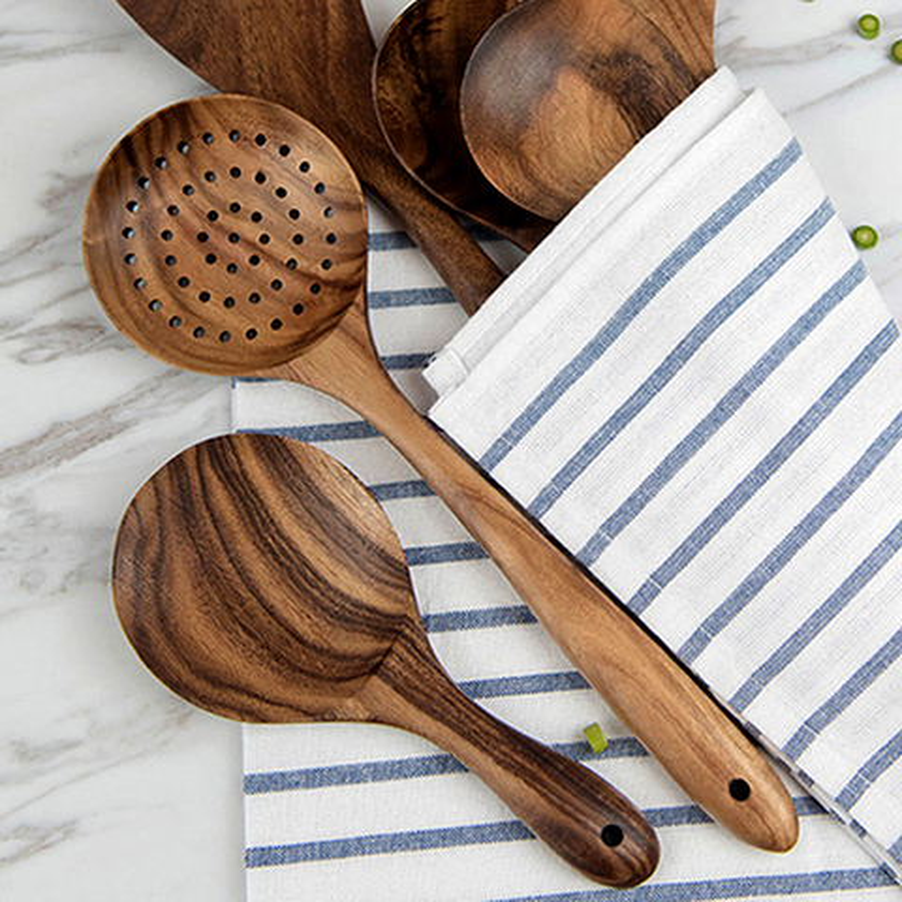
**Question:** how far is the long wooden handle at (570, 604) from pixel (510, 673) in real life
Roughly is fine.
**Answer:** 43 mm

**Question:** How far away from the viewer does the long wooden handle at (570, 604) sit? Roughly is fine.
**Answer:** 520 mm

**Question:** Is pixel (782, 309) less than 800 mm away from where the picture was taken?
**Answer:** yes

